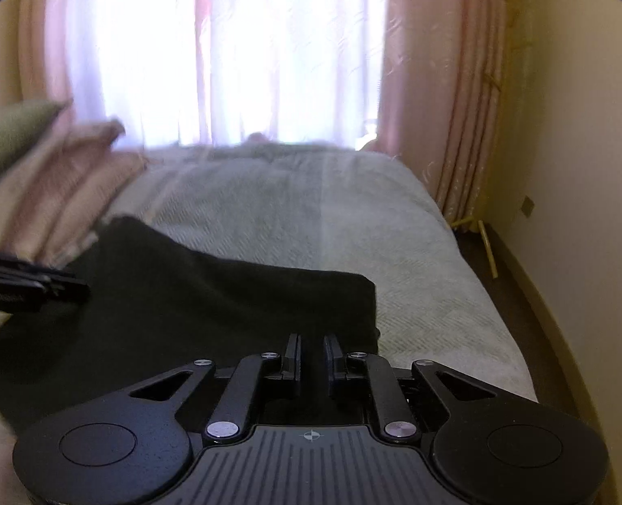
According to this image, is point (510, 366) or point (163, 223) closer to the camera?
point (510, 366)

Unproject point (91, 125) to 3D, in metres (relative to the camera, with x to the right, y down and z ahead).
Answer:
(-0.542, -0.329, 0.553)

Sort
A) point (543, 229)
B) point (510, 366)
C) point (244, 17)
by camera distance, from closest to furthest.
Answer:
point (510, 366), point (244, 17), point (543, 229)

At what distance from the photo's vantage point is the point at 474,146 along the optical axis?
131.0 cm

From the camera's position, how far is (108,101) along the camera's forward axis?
111.3 centimetres

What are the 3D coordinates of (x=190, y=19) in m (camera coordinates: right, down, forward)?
(-0.490, -1.001, 0.910)

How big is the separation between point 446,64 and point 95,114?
173.3cm

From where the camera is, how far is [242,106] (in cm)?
110.0

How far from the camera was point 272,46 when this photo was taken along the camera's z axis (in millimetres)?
964

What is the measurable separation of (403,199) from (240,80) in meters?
0.946

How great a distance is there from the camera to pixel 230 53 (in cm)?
98.2

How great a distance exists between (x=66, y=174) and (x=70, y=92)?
1.241m

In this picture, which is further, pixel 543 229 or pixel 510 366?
pixel 543 229

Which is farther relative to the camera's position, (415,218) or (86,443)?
(415,218)

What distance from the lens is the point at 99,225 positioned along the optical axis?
0.467m

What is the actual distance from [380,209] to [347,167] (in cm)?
16.9

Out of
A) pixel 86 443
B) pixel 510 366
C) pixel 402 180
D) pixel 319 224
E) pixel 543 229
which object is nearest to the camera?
pixel 86 443

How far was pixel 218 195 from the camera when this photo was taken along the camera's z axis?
1.602 ft

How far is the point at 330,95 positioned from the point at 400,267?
965 mm

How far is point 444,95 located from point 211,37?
3.385ft

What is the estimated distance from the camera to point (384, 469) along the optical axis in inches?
1.73

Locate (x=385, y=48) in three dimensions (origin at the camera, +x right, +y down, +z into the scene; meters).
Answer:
(0.300, -0.805, 0.952)

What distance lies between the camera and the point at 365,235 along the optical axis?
38.2 cm
